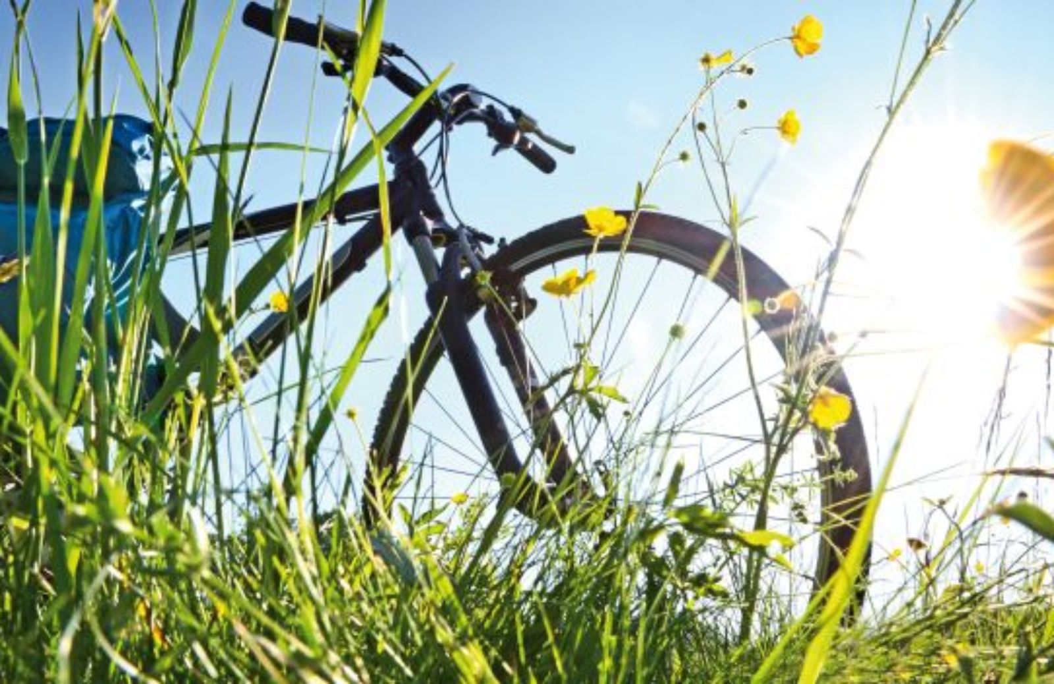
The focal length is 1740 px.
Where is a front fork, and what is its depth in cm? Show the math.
Pixel: (477, 379)
Edge pixels: (419, 238), (547, 499)
Apparent span = sqrt((547 - 419)^2 + (499 - 238)^2) = 291 px
Real span: about 37.1 cm
Distance = focal length * real span / apparent span = 1740 * 37.1 / 291 = 221.8 cm
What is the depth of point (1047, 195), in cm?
119.1
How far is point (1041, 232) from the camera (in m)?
1.212
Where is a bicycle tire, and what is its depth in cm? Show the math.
Pixel: (697, 263)
Edge pixels: (427, 321), (857, 410)
Apparent span = sqrt((857 - 427)^2 + (410 - 321)^2) = 439 px
Real span: about 54.3 cm
Distance = focal length * real span / apparent span = 1740 * 54.3 / 439 = 215.2 cm
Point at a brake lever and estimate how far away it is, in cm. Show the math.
Pixel: (537, 131)
Edge pixels: (509, 110), (574, 153)
Apparent span = sqrt((574 - 509)^2 + (153 - 110)^2) = 78 px
Real span: about 11.9 cm
Distance = focal length * real span / apparent span = 1740 * 11.9 / 78 = 265.5 cm
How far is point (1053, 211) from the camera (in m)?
1.195
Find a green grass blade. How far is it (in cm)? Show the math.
Pixel: (284, 250)
Edge pixels: (145, 411), (449, 66)
Apparent span = sqrt((449 - 145)^2 + (411 - 66)^2) = 460 px
Real span: about 32.3 cm
Distance = focal length * real span / apparent span = 1740 * 32.3 / 460 = 122.2 cm
